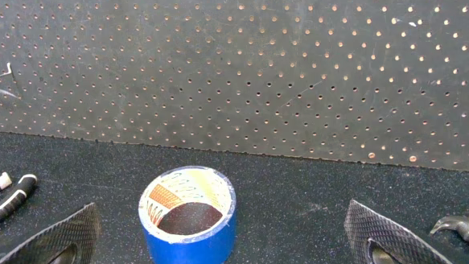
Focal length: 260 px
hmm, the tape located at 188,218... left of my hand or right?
Left.
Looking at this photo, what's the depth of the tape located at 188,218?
28.5 centimetres.
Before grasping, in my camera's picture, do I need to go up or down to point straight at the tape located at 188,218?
Down.
